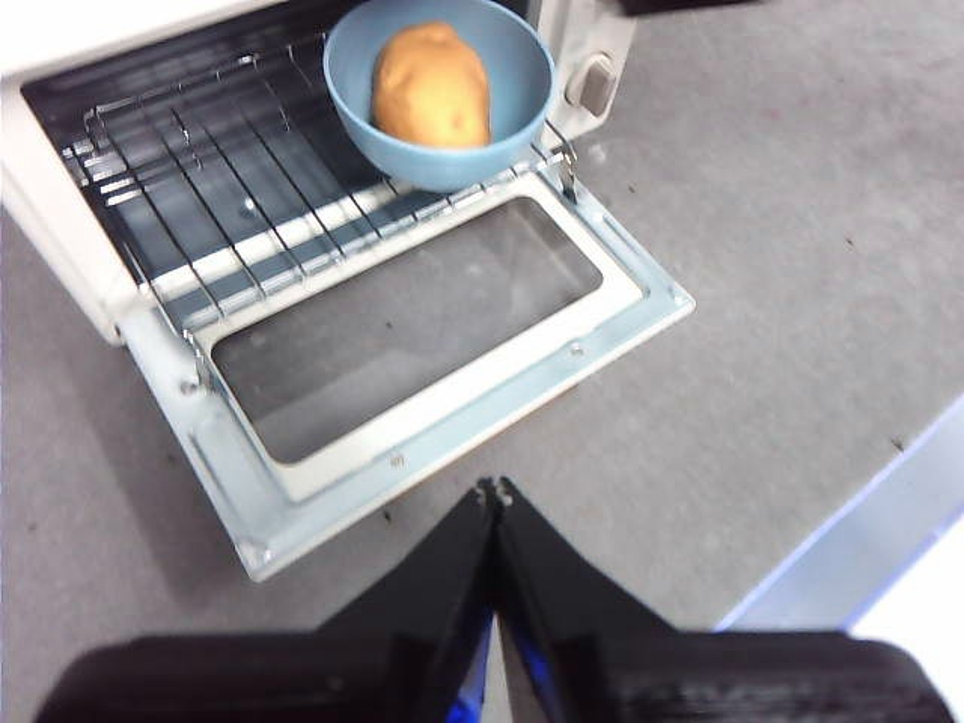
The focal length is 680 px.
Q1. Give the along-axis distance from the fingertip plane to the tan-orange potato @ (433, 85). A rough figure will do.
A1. 272 millimeters

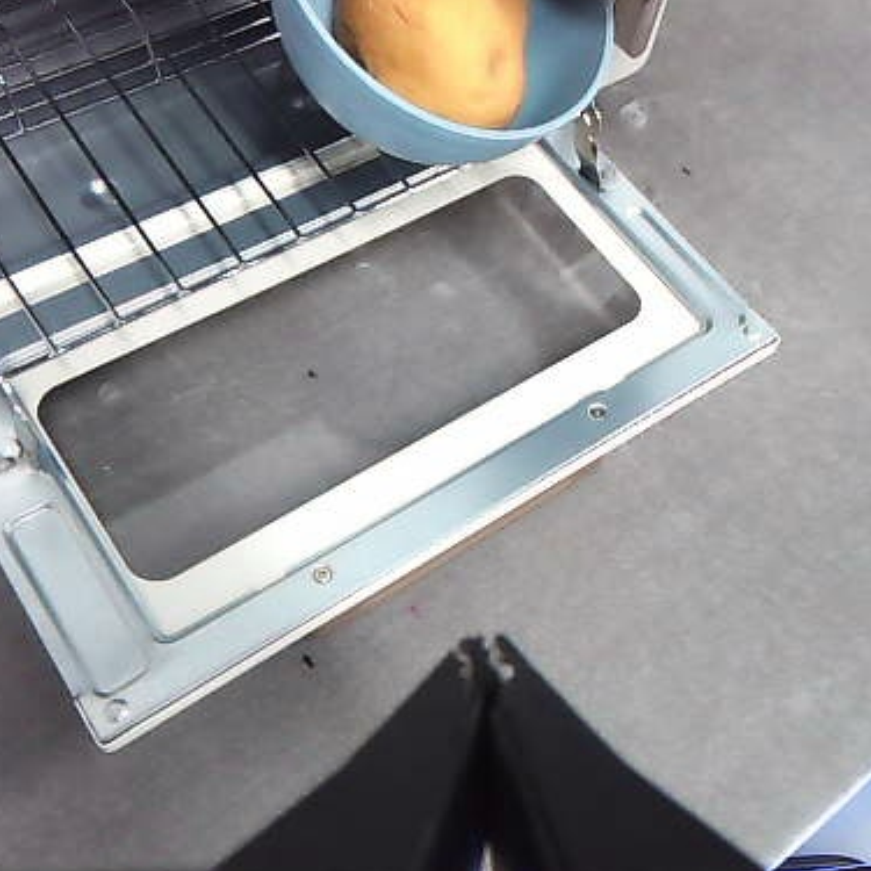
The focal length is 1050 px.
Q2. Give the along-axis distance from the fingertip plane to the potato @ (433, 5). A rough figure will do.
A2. 267 millimeters

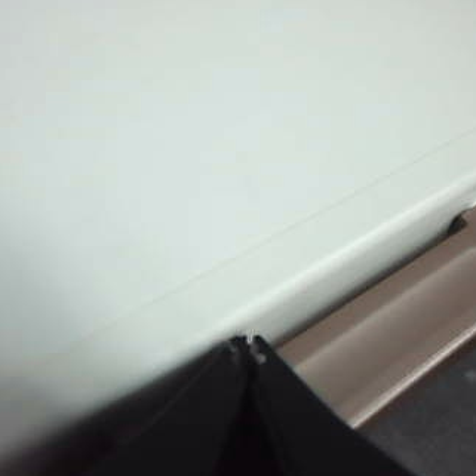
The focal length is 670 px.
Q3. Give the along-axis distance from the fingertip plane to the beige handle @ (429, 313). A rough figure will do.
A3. 40 millimeters

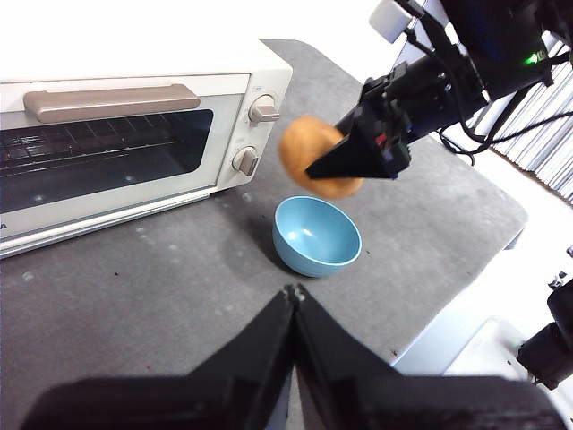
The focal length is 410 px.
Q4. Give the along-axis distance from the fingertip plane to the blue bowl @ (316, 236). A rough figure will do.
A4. 414 millimeters

